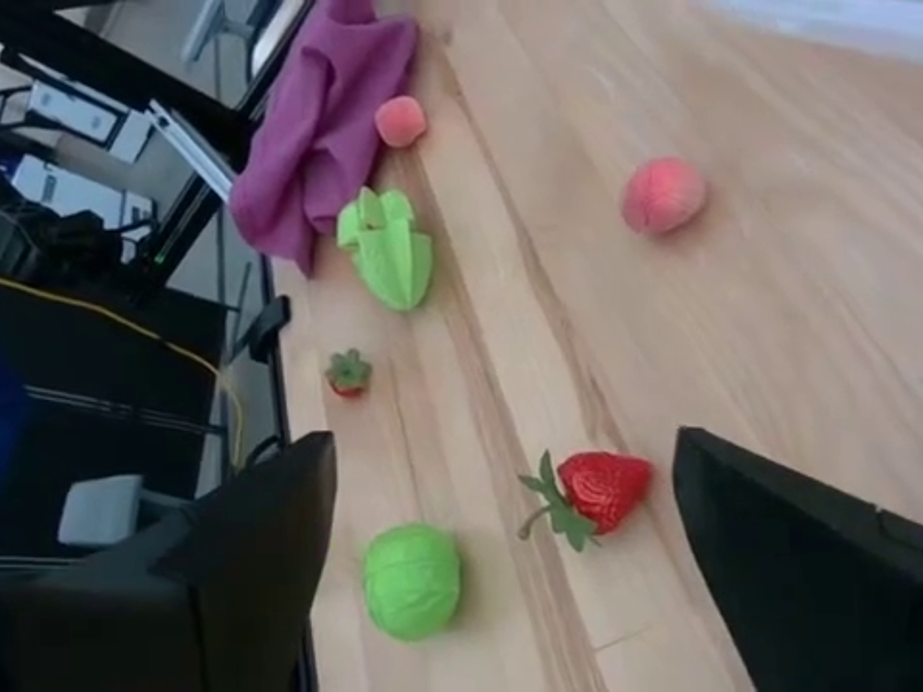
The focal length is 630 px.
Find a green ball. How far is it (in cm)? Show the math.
Pixel: (412, 564)
Endpoints: (412, 525), (412, 641)
Apparent size = 641 - 525 = 116 px
True size ~ 4.9 cm
Distance from the camera = focal length * true size / apparent size = 630 * 4.9 / 116 = 26.6 cm
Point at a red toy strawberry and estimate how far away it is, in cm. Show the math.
Pixel: (604, 479)
Endpoints: (586, 452), (586, 539)
Apparent size = 539 - 452 = 87 px
True size ~ 3.1 cm
Distance from the camera = focal length * true size / apparent size = 630 * 3.1 / 87 = 22.4 cm
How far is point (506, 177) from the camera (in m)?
0.348
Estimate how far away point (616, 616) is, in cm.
23.6
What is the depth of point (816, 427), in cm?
20.4
